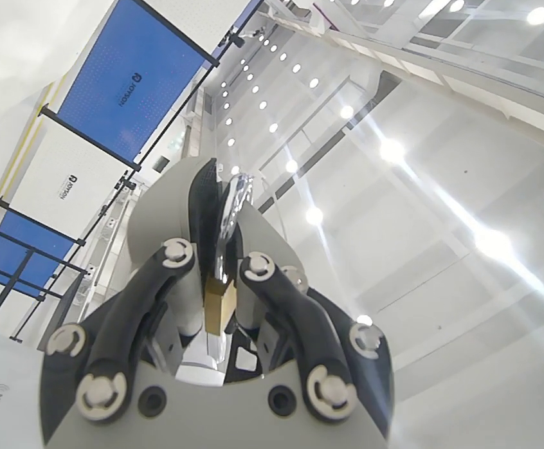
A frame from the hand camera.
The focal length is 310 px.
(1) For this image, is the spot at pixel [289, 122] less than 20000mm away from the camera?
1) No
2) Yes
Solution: 2) Yes
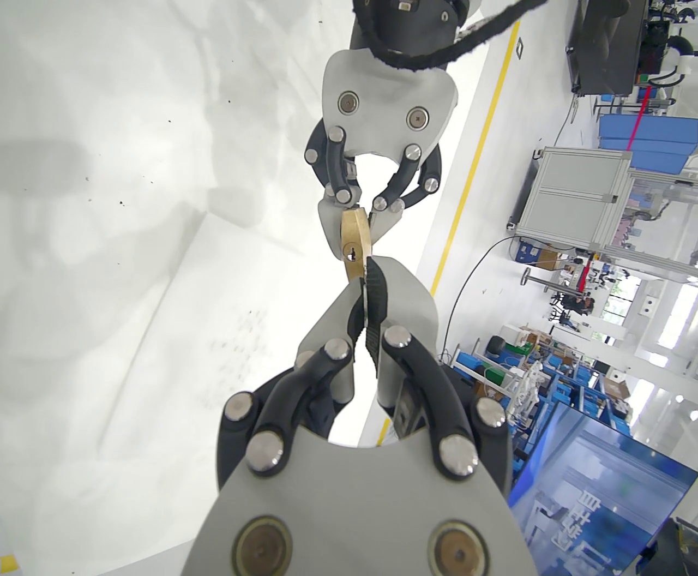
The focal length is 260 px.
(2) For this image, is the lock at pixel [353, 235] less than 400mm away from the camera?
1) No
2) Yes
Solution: 2) Yes
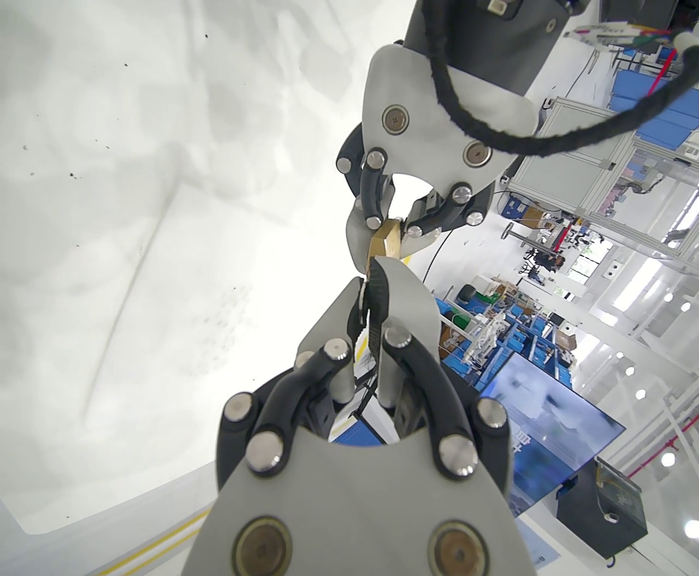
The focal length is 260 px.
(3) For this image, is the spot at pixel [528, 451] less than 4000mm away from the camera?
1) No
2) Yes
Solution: 2) Yes
